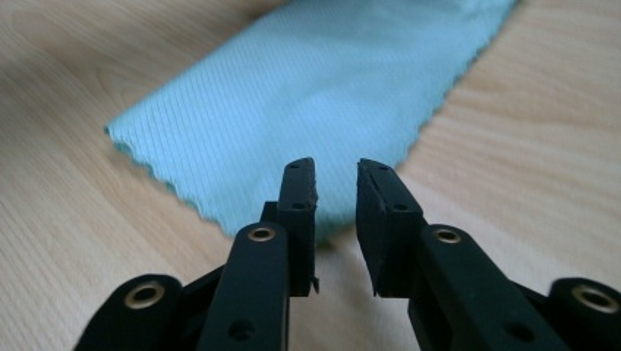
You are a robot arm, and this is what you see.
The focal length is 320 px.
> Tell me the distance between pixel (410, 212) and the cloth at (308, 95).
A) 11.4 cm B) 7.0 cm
A)
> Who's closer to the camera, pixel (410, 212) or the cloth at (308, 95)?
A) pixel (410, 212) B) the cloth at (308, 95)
A)
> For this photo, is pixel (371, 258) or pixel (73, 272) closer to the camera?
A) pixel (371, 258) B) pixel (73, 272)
A)
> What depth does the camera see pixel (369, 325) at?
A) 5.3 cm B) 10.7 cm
B)
